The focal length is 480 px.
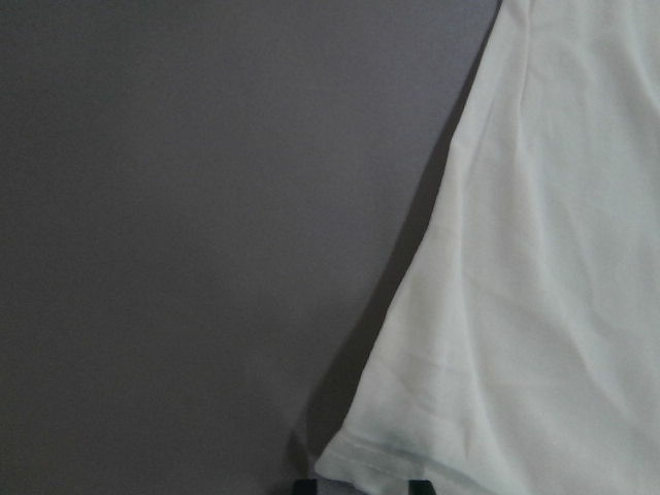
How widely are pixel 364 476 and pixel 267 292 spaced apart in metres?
0.069

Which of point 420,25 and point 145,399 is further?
point 420,25

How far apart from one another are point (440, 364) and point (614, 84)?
5.03 inches

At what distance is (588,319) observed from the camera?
0.178m

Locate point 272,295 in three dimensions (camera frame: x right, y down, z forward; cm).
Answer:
(-1.9, 1.5, 15.5)

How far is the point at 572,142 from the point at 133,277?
0.531 feet

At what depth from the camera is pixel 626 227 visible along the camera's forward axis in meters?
0.183

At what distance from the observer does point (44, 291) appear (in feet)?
0.459

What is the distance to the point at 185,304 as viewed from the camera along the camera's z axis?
0.487 feet

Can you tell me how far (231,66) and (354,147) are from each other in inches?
1.86

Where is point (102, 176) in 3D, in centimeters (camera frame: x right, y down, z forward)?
(-6.9, -2.2, 14.4)

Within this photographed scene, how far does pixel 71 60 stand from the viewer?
0.471ft

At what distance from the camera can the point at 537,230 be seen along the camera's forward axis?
17.4 cm

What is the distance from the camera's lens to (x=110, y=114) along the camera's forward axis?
0.145 metres

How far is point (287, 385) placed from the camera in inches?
6.10

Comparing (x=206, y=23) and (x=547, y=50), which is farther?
(x=547, y=50)

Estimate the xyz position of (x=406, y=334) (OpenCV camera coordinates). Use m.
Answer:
(0.025, 0.028, 0.157)

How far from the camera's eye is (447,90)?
6.70 inches

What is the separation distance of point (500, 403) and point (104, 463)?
0.423 feet

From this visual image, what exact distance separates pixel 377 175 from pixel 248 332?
0.222ft

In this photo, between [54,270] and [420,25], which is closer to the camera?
[54,270]
